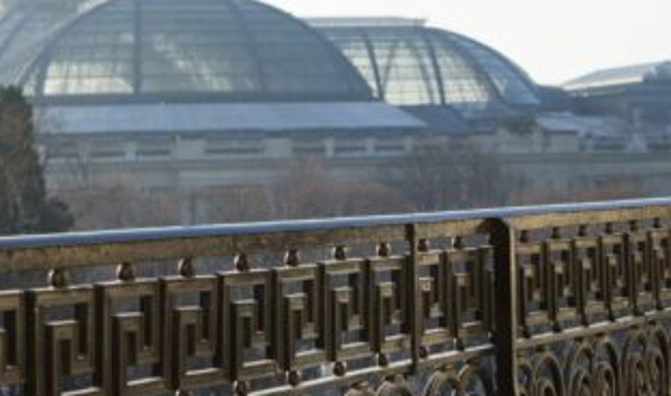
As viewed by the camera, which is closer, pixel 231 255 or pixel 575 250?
pixel 231 255

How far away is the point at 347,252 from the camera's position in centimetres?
500

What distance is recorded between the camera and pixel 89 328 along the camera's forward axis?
3.89m

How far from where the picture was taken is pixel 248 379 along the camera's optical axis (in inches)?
173

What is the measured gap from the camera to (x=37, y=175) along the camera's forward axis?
5134 centimetres

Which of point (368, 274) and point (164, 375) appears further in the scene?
point (368, 274)

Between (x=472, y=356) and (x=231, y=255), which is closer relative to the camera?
(x=231, y=255)

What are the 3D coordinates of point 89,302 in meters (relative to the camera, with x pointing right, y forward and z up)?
(-0.39, 3.88, -0.16)

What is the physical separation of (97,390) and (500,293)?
1.72 metres

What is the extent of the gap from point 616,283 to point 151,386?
232 centimetres

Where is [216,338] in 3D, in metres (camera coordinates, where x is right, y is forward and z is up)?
(-0.21, 4.28, -0.25)

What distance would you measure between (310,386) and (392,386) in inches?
17.0

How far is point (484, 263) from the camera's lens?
17.9 feet

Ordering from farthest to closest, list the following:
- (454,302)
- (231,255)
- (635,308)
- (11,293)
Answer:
(635,308) > (454,302) > (231,255) > (11,293)

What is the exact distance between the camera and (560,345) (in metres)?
5.89

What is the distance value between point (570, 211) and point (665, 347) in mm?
855

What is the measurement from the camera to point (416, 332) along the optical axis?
5067mm

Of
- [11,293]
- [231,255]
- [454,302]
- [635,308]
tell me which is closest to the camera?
[11,293]

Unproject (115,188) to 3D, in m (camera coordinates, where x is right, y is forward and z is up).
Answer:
(-6.70, 74.91, 0.29)

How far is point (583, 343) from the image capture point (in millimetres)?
5943

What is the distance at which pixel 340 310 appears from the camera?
4.79 metres

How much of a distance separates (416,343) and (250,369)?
2.42 ft

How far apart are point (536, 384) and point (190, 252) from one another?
1798 millimetres
